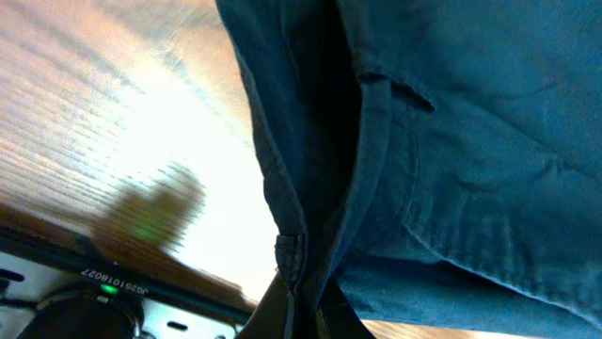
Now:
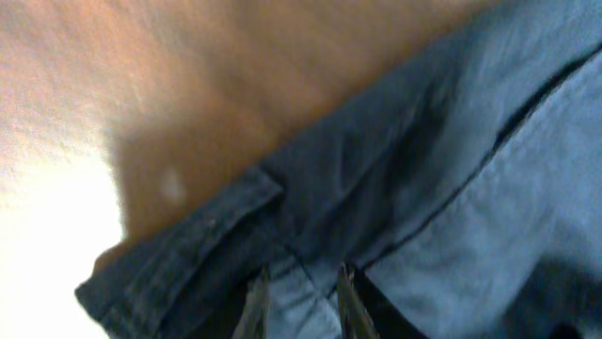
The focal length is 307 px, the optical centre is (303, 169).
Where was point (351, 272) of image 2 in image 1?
on the gripper
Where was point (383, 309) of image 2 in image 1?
on the gripper
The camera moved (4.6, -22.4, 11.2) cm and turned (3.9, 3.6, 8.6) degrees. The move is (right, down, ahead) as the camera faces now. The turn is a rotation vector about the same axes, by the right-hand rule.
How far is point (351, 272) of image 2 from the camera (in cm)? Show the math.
Match in image 1: it moves with the camera, so can't triangulate
Depth by eye ≈ 8.6 cm
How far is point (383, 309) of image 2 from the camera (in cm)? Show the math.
Match in image 1: it moves with the camera, so can't triangulate
Depth by eye ≈ 6.6 cm
